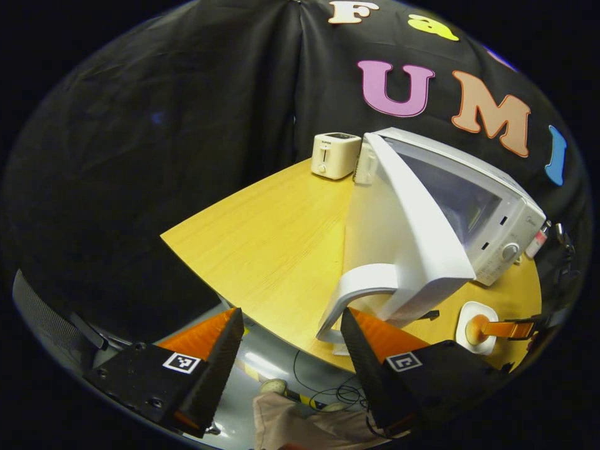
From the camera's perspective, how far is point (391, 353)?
75mm

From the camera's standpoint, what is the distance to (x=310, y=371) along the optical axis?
0.75 m

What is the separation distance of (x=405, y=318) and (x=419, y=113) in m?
0.80

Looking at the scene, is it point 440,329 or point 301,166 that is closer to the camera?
point 440,329

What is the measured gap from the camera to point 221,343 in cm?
8.7

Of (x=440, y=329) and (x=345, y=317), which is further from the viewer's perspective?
(x=440, y=329)

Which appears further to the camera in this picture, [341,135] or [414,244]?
[341,135]

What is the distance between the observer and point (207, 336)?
0.09 m

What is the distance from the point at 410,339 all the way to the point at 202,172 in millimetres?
707

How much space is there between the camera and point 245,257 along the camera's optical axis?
0.37 metres

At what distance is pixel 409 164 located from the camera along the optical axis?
0.32 m

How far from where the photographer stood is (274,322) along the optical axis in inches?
10.57

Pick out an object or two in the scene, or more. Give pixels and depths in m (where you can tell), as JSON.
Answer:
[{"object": "cream toaster", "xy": [334, 155], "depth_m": 0.614}, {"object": "white microwave", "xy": [492, 212]}]

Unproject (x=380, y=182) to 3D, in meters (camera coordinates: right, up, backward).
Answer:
(0.084, 0.050, -0.191)

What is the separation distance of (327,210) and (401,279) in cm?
42.7

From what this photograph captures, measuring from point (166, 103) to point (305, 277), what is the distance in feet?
2.14

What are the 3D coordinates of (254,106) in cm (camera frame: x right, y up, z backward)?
(-17.2, 52.5, -63.5)

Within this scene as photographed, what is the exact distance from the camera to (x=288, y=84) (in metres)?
0.70
